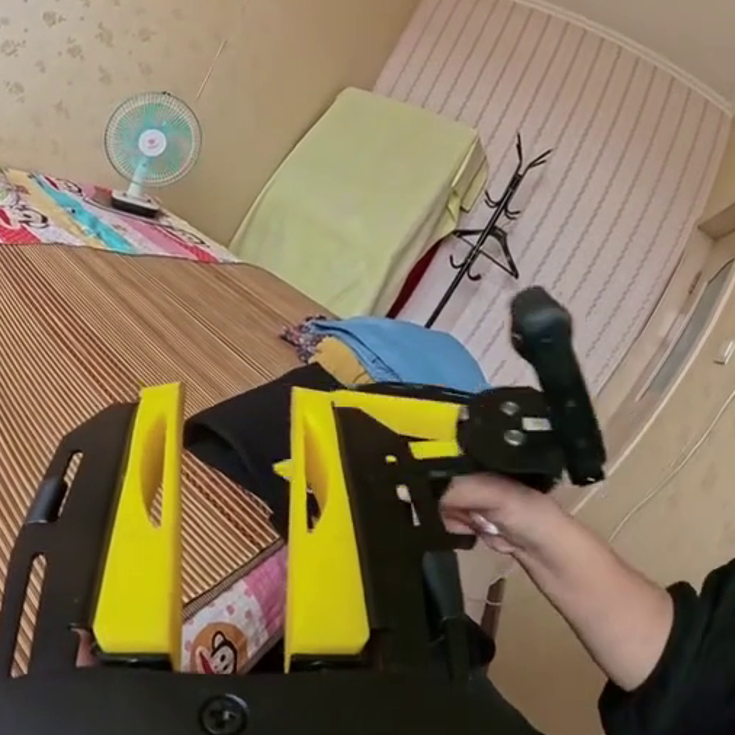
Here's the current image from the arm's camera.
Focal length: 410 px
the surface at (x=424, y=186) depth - 2.02 m
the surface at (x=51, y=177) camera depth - 1.05 m
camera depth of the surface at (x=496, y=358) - 2.52 m
